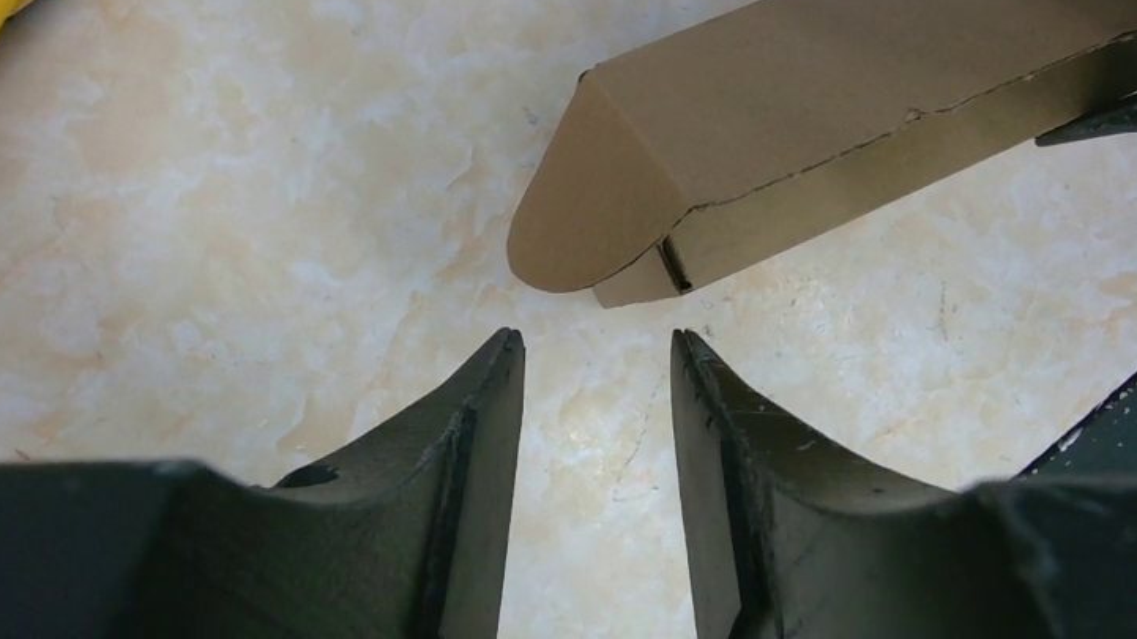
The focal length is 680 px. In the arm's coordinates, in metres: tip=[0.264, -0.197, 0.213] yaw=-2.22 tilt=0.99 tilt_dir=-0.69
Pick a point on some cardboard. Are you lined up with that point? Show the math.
Cardboard: pixel (759, 127)
Spot straight below the gripper: (571, 344)
Error right in the picture ≈ 0.037 m
Error up in the picture ≈ 0.051 m
Picture right, in the arm's axes = (cos(yaw), sin(yaw)) = (cos(-2.22), sin(-2.22)) = (-0.605, -0.797)
Picture up, in the arm's axes = (-sin(yaw), cos(yaw)) = (0.797, -0.605)
Move = error right × picture right + error up × picture up = 0.037 × (-0.605, -0.797) + 0.051 × (0.797, -0.605) = (0.018, -0.060) m
New position = tip + move = (0.264, -0.197) + (0.018, -0.060) = (0.282, -0.257) m
Distance to move = √(0.018² + (-0.060)²) = 0.063 m
Lined up (within 0.02 m)? 0.063 ≥ 0.02, so no
